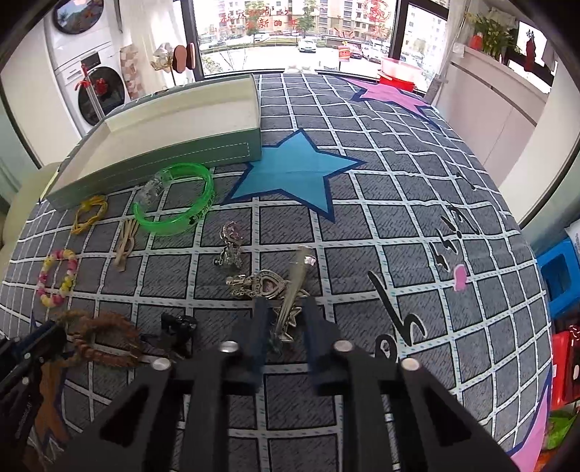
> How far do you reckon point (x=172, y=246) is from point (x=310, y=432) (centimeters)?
Estimated: 15.3 cm.
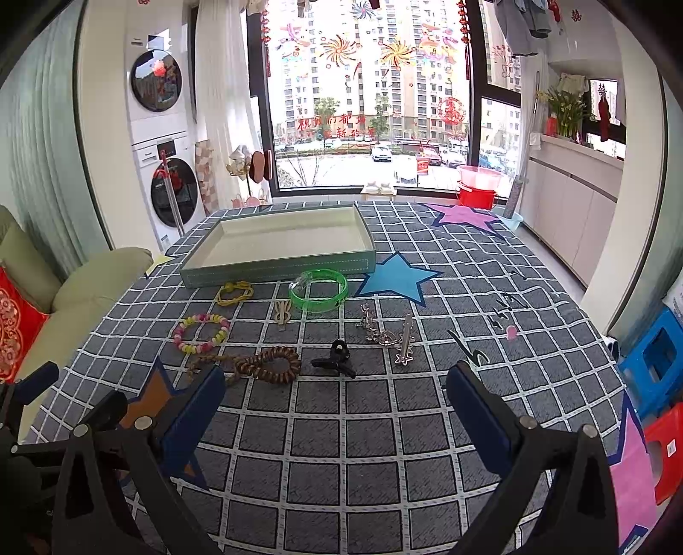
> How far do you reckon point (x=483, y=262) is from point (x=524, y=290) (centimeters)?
Estimated: 8.7 cm.
